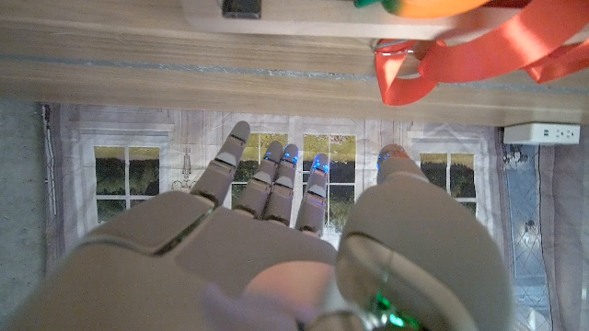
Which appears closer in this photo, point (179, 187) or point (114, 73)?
point (114, 73)

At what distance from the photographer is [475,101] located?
0.391 metres

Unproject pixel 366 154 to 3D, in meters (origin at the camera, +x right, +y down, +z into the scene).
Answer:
(0.191, -0.046, 0.570)

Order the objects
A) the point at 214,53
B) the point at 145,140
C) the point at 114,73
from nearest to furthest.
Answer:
the point at 214,53, the point at 114,73, the point at 145,140

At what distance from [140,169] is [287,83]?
476mm

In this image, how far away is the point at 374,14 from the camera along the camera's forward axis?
0.576 feet

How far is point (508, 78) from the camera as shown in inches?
11.30

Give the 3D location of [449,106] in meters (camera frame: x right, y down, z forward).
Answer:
(0.316, -0.129, 0.427)

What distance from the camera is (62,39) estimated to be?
0.234 meters

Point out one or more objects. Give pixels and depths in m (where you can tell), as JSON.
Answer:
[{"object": "pale wooden slat", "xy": [304, 14], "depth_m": 0.179}, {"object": "carrot", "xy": [419, 8]}]

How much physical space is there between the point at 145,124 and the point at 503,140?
1.010m

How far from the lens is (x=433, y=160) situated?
58.9 centimetres

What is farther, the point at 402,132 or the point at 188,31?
the point at 402,132

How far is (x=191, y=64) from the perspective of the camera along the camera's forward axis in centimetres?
28.2

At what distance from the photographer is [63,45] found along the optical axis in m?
0.244

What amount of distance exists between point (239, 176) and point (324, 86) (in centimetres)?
32.6

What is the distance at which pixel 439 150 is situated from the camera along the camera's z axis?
1.938ft

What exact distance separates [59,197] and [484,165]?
118.1cm
